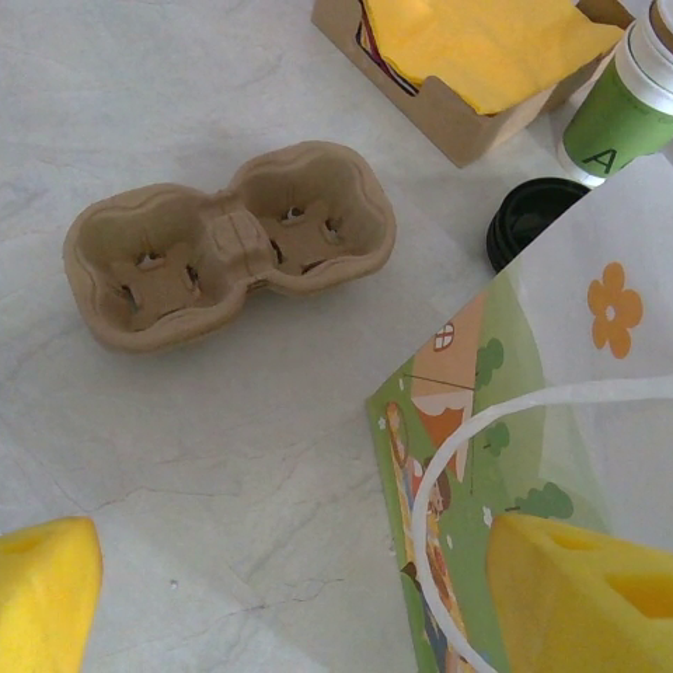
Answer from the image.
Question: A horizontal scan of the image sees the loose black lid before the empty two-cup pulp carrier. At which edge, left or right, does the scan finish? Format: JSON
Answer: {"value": "left"}

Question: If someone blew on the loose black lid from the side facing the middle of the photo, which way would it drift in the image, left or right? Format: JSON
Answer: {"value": "right"}

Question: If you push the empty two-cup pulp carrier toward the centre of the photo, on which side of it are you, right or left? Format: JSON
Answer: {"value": "left"}

